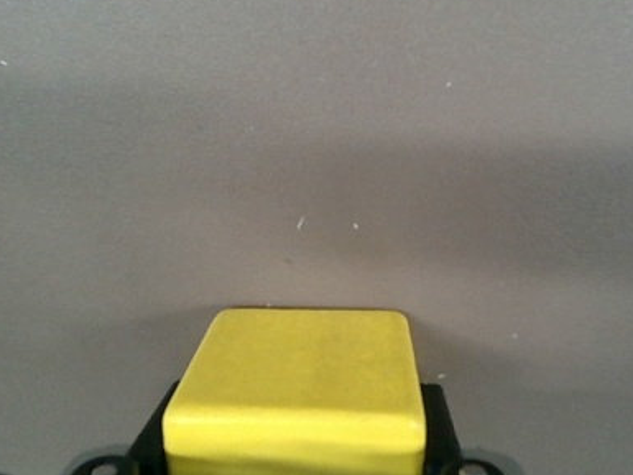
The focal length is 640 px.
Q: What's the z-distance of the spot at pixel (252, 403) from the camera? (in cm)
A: 12.8 centimeters from the camera.
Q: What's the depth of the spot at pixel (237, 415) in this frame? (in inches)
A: About 4.9 inches from the camera.
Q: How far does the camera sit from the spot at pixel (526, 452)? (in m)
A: Looks like 0.174 meters.
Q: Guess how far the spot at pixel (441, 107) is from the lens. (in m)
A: About 0.149 meters from the camera.
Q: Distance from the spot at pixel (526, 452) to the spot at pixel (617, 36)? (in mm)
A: Looks like 111 millimeters.
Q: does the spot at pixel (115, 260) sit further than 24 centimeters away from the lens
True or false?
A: false
